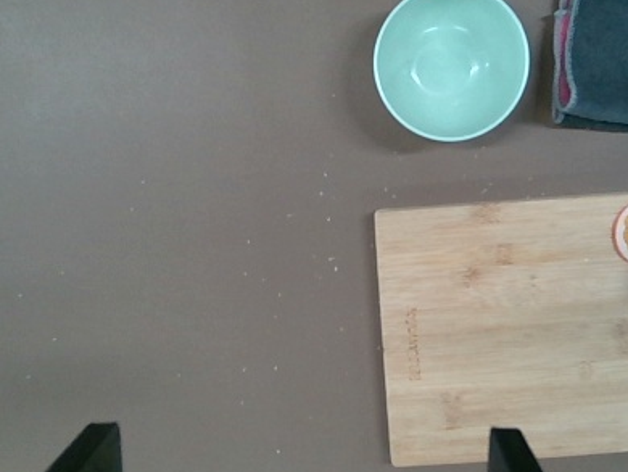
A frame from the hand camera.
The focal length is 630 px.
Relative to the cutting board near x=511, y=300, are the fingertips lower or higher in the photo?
lower
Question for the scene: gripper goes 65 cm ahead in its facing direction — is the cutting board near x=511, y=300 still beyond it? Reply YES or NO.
NO
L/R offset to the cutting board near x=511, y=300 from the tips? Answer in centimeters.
right: 15.3 cm
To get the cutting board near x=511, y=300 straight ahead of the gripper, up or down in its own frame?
down
